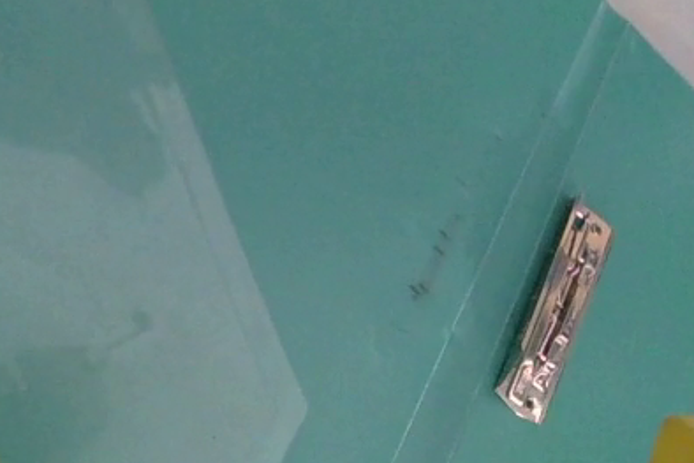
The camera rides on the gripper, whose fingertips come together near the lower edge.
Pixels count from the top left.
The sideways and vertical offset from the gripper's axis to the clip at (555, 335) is 101 mm right and 108 mm down.
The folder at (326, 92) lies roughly 181 mm from the fingertips.
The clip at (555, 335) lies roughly 225 mm from the fingertips.
